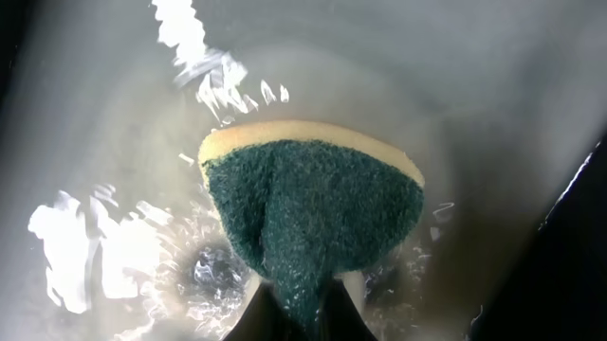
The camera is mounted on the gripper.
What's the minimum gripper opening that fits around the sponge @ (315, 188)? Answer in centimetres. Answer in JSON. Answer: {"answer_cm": 5.9}
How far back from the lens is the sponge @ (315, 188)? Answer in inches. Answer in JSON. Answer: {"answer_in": 3.5}
